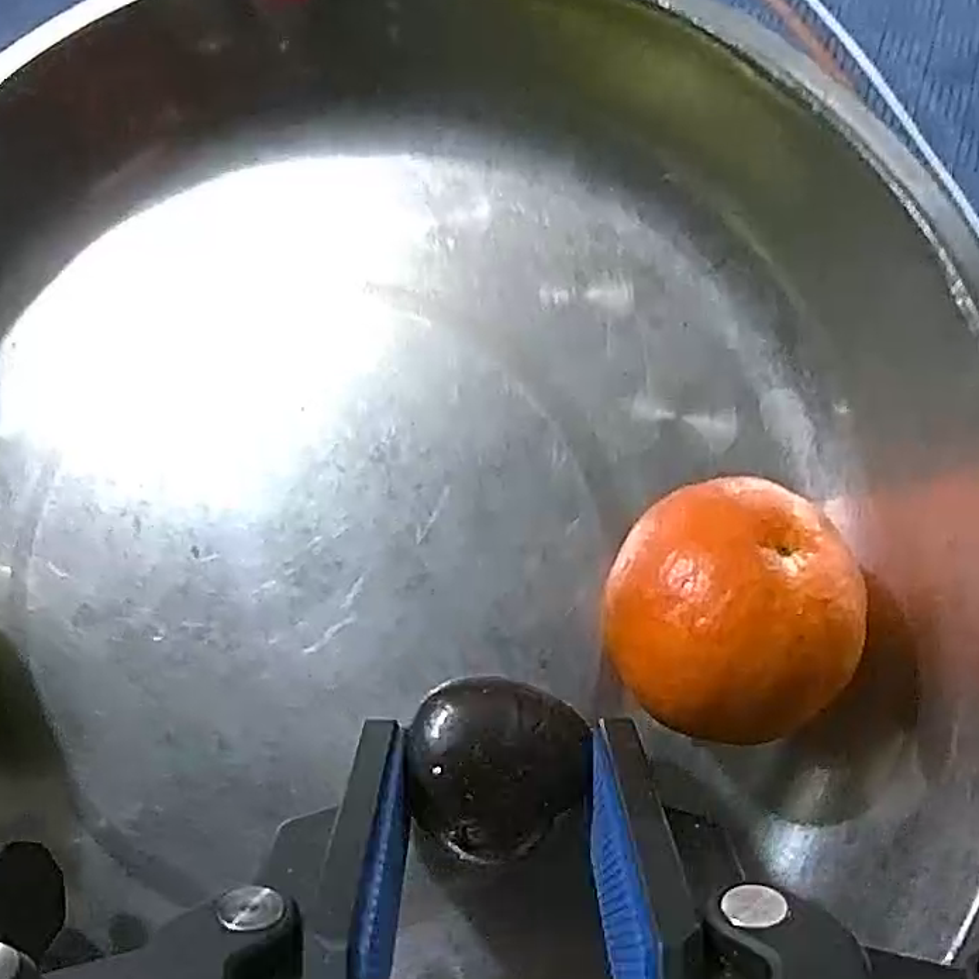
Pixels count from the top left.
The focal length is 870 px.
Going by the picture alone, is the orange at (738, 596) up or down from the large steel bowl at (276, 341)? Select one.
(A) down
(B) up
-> A
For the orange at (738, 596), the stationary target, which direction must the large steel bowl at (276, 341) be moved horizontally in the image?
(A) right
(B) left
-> A
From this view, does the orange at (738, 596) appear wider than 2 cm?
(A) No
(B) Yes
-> B
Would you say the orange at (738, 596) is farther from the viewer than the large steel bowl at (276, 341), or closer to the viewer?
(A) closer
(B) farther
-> A
